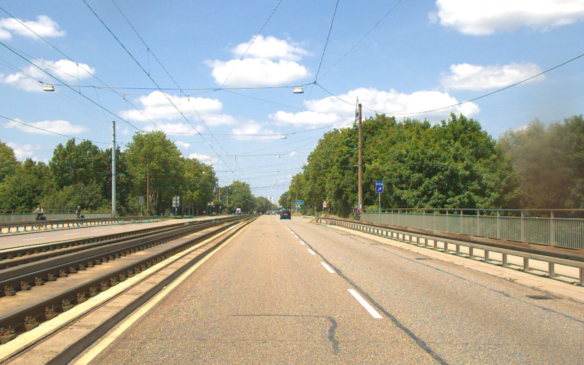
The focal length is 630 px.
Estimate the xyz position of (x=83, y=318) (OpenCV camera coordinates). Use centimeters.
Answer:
(-253, 158, 754)

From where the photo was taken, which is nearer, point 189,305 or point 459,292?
point 189,305

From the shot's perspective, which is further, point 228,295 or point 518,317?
point 228,295

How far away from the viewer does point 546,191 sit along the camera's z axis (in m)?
71.3

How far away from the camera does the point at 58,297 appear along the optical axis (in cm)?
1049

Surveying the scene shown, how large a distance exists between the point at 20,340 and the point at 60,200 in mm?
76091

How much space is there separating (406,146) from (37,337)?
49.1m

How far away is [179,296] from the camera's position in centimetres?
1046

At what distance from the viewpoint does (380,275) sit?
46.3 ft

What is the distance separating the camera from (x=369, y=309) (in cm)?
927

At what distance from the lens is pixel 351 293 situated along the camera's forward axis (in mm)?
10887

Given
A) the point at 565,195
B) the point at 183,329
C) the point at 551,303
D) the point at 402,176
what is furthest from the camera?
the point at 565,195

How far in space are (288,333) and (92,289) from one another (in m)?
4.34

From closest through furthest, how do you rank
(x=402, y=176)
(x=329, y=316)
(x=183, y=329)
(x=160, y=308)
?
(x=183, y=329), (x=329, y=316), (x=160, y=308), (x=402, y=176)

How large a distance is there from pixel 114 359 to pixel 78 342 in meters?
0.42

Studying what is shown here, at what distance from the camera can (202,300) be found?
10063 millimetres

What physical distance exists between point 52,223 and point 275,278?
1548 inches

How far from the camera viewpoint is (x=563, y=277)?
518 inches

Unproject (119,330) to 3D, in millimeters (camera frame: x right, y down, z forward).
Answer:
(-2096, 1714, 7542)

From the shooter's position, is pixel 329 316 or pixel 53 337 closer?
pixel 53 337

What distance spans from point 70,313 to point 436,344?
15.1 feet

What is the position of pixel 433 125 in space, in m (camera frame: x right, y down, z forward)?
(14.67, -5.63, 65.73)

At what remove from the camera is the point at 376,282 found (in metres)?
12.7
